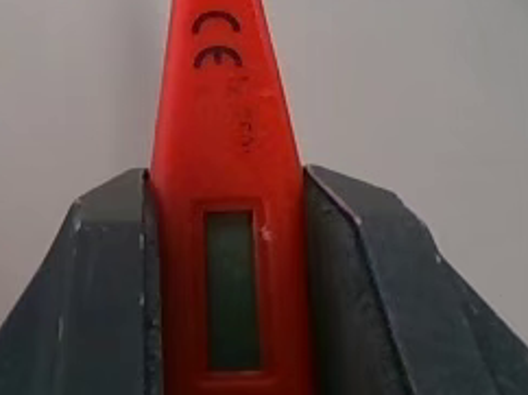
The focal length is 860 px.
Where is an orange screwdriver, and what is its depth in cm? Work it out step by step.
Position in the image: (221, 284)
Edge pixels: (158, 206), (302, 202)
Apparent size = sqrt((302 - 158)^2 + (206 - 202)^2) = 144 px
Real size: about 1.5 cm
Distance from the camera = focal length * real size / apparent size = 860 * 1.5 / 144 = 9.0 cm
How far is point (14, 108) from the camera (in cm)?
15.1
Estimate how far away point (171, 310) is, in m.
0.082
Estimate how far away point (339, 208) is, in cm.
8.2
